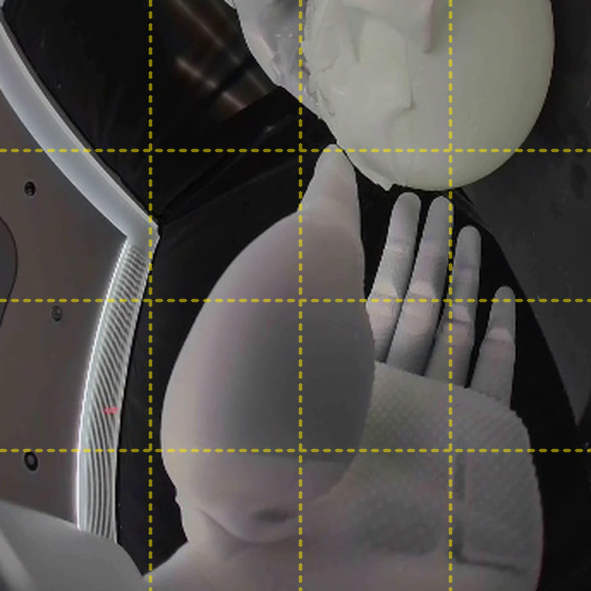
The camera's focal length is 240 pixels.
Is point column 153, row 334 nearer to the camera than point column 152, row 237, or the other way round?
point column 153, row 334

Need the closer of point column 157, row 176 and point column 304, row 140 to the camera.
point column 304, row 140

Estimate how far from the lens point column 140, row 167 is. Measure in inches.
39.7

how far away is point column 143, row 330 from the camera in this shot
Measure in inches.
42.7

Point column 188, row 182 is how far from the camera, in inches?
43.6

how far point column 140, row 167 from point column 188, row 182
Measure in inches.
10.9

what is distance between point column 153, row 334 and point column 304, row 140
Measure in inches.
38.3

